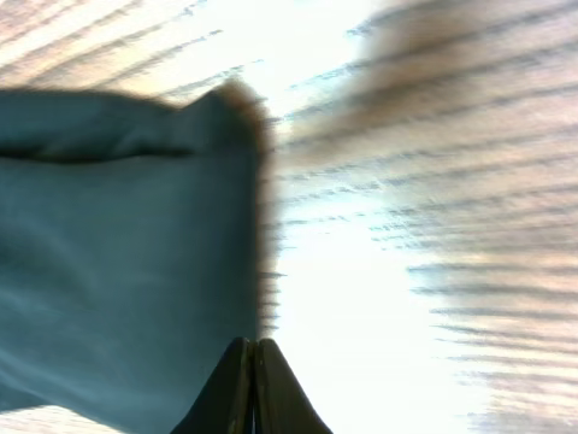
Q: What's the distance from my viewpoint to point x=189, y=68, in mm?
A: approx. 116 millimeters
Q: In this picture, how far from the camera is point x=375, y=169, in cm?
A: approx. 12.1 centimeters
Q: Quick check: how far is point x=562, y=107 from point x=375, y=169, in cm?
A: approx. 4.8 centimeters
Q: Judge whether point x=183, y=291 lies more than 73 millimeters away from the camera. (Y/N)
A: Y
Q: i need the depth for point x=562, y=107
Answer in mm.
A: approx. 105 millimeters
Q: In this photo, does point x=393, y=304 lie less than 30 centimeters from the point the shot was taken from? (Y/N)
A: Y
